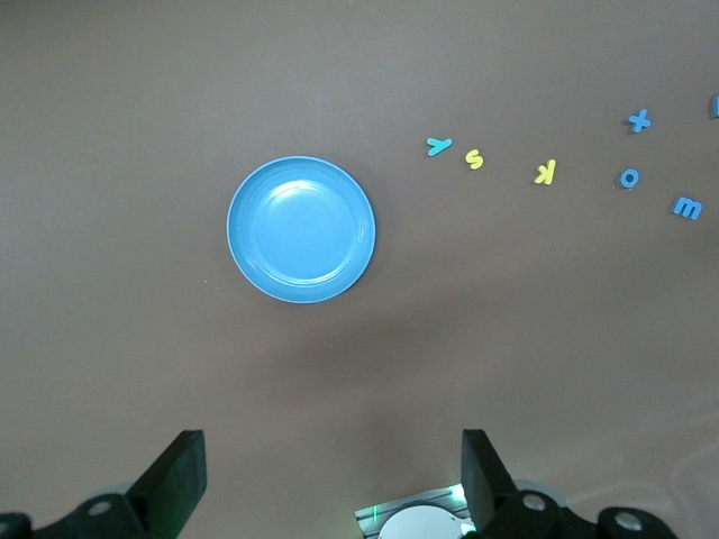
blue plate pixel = 302,229
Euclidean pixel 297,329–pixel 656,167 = 555 millimeters
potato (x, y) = no potato in view
